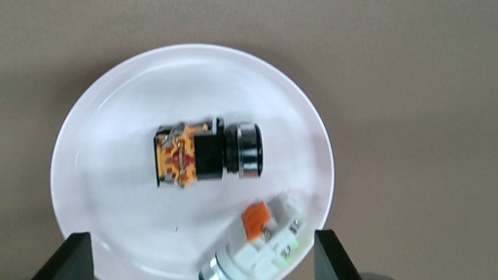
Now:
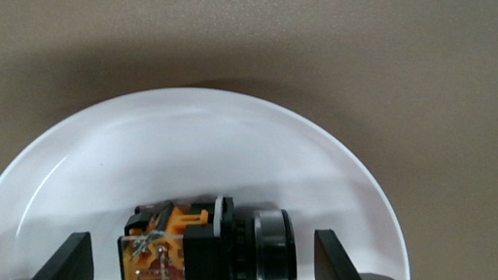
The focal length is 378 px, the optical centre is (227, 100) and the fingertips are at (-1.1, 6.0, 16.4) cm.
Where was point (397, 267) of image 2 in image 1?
[326, 175]
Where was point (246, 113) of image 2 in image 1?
[234, 63]
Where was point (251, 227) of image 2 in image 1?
[235, 133]
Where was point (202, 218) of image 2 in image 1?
[204, 128]
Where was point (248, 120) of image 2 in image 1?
[235, 68]
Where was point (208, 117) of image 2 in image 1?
[208, 65]
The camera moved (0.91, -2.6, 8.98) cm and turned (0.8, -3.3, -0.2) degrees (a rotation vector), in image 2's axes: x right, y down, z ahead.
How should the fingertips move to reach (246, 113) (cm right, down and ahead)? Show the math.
Same point in image 1: (234, 63)
Lens distortion: small
Corrected for the turn = (234, 63) rotated by (-0.8, 3.3, 0.2) degrees = (256, 68)
Disparity in y = 68 - 113 = -45 px
Pixels from centre = 68 - 100 = -32 px
Depth = (focal length * move down - pixels from centre * move ahead) / disparity = (378 * (-2.6) - (-32) * 8.98) / (-45) = (-982.8 - (-287.36)) / (-45) = -695.44 / (-45) = 15.5 cm
Right of the camera = (x - centre x) * depth / focal length = (246 - 227) * 15.5 / 378 = 0.8 cm
Down from the camera = (y - centre y) * depth / focal length = (113 - 100) * 15.5 / 378 = 0.5 cm
From the fingertips = (right, down, depth) - fingertips = (0.8, 0.5, 15.5) - (-1.1, 6.0, 16.4) = (1.9, -5.5, -0.9) cm
Between the fingers? no
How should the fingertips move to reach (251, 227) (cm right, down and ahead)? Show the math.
Same point in image 1: (235, 133)
Lens distortion: small
Corrected for the turn = (235, 133) rotated by (-0.8, 3.3, 0.2) degrees = (257, 138)
Disparity in y = 138 - 227 = -89 px
Pixels from centre = 138 - 100 = 38 px
Depth = (focal length * move down - pixels from centre * move ahead) / disparity = (378 * (-2.6) - 38 * 8.98) / (-89) = (-982.8 - 341.24) / (-89) = -1324.04 / (-89) = 14.9 cm
Right of the camera = (x - centre x) * depth / focal length = (251 - 227) * 14.9 / 378 = 0.9 cm
Down from the camera = (y - centre y) * depth / focal length = (227 - 100) * 14.9 / 378 = 5.0 cm
From the fingertips = (right, down, depth) - fingertips = (0.9, 5.0, 14.9) - (-1.1, 6.0, 16.4) = (2.0, -1.0, -1.5) cm
Between the fingers? maybe
